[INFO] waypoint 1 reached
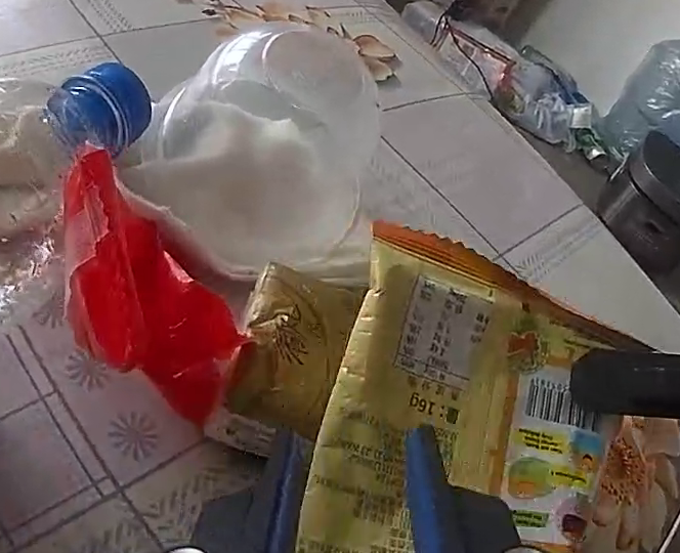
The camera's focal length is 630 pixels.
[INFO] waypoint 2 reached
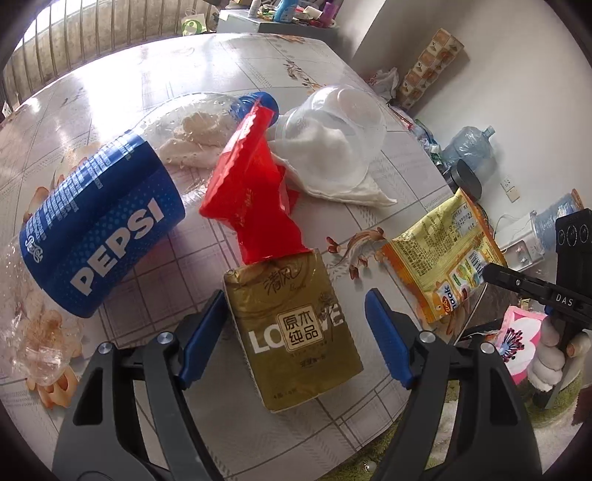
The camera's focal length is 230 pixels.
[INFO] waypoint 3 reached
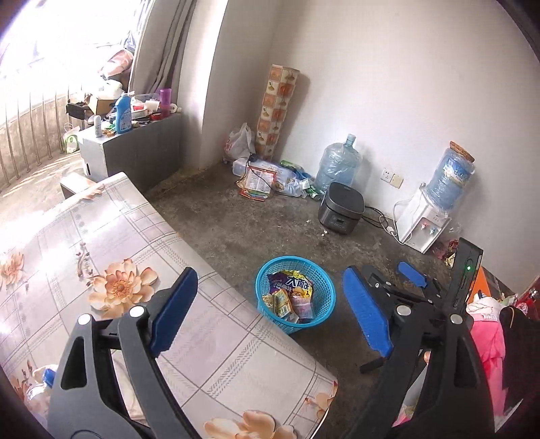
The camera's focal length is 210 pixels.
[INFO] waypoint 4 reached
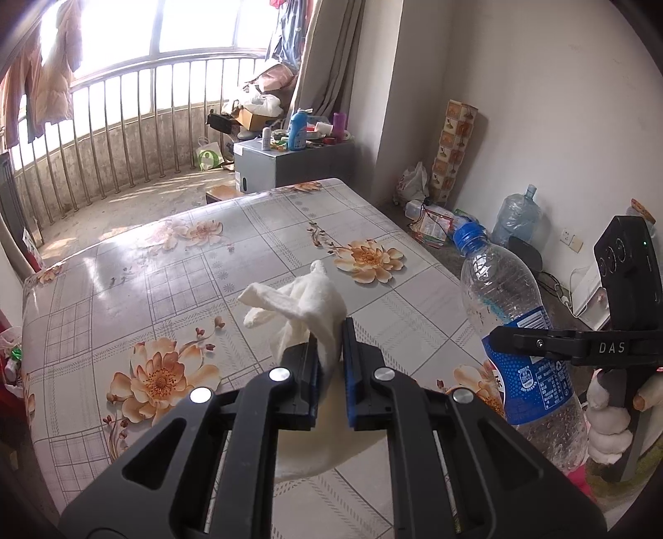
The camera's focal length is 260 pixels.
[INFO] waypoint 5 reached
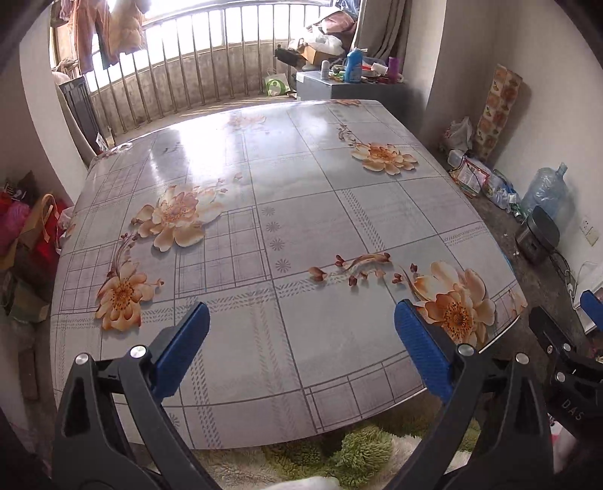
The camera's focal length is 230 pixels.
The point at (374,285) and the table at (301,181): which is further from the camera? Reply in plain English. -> The more distant is the table at (301,181).
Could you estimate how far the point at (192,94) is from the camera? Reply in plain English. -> Estimated at 1783 mm.
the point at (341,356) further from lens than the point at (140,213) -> no
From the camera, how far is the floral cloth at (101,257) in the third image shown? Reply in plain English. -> It's roughly 237 mm from the lens.
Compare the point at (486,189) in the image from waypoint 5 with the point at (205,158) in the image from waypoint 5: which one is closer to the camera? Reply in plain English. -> The point at (205,158) in the image from waypoint 5 is nearer the lens.
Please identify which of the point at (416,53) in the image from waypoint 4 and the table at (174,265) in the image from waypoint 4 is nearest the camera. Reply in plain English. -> The nearer one is the table at (174,265) in the image from waypoint 4.
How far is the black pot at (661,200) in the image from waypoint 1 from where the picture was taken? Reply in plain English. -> Looks like 1159 mm.
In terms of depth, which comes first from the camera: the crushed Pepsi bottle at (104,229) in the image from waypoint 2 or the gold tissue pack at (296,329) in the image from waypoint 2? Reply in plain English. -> Looks like the crushed Pepsi bottle.
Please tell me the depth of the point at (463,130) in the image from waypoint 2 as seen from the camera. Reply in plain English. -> Depth: 1074 mm.
